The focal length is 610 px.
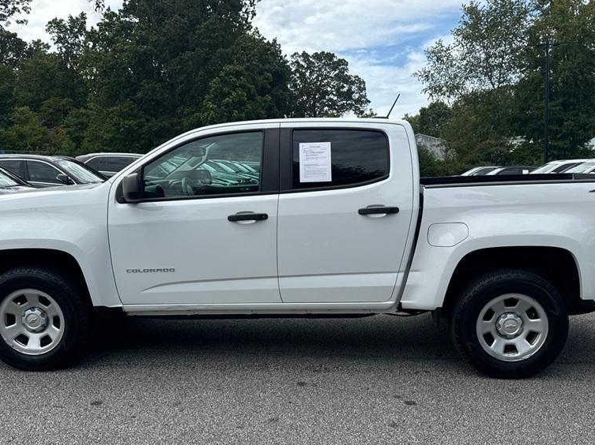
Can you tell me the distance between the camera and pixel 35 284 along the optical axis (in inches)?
185

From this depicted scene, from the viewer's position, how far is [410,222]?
4.51 m

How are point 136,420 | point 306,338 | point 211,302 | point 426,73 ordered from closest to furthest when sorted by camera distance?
1. point 136,420
2. point 211,302
3. point 306,338
4. point 426,73

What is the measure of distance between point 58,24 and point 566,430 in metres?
63.0

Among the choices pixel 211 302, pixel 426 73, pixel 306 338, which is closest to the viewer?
pixel 211 302

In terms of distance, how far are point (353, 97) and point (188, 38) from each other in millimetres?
38494

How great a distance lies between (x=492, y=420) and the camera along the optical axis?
3.84 meters

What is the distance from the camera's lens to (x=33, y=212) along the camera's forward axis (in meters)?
4.74

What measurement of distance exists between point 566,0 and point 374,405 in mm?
40391

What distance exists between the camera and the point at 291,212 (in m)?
4.55

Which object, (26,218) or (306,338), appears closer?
(26,218)

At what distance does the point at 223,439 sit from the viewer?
142 inches

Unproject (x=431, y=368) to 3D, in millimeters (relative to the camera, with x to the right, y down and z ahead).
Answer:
(1079, 1177, 4794)

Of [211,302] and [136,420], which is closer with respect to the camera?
[136,420]

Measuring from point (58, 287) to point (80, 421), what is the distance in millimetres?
1200

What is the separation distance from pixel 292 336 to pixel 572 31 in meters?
36.7

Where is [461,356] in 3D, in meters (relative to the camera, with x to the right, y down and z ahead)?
(1.34, 1.10, 4.91)

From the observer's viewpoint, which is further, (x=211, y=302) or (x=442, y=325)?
(x=442, y=325)

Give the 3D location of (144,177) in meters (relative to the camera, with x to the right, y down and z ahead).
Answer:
(-1.18, -0.34, 4.72)

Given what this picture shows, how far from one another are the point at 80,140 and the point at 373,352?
50.2 metres

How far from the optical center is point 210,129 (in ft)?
15.7

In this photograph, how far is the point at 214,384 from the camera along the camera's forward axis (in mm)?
4506

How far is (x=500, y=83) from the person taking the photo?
41094mm
